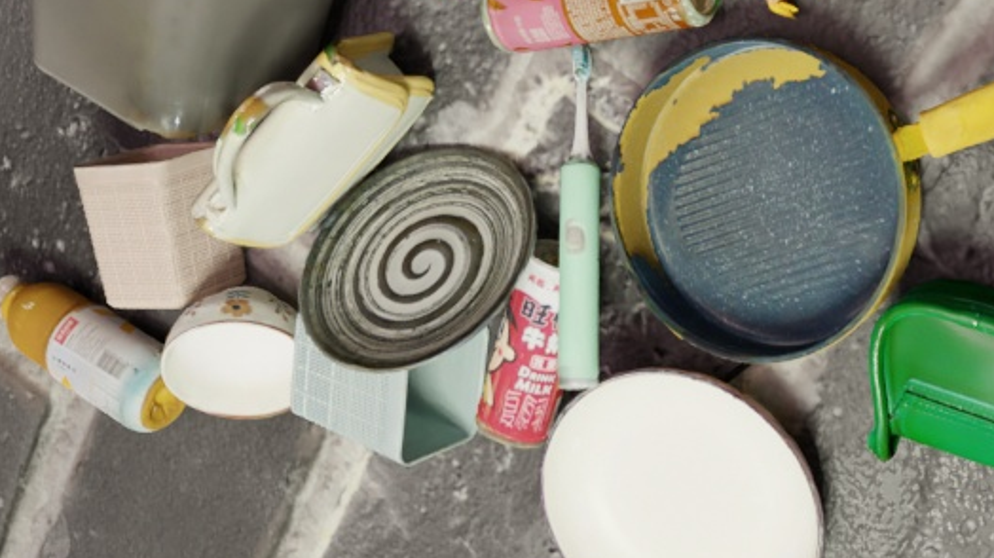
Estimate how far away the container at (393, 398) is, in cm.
121.3
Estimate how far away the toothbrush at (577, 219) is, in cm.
111.1
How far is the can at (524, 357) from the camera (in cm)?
116.2
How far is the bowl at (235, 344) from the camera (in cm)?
128.2
